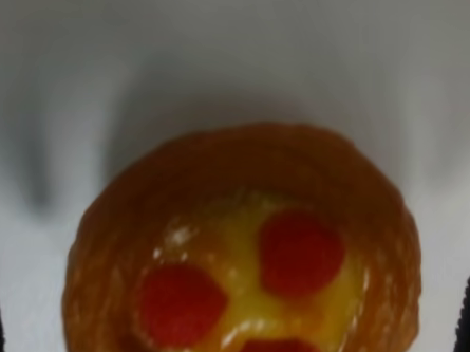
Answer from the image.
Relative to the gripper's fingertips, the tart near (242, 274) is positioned 0.0 centimetres right, 1.1 centimetres up and 0.1 centimetres forward.
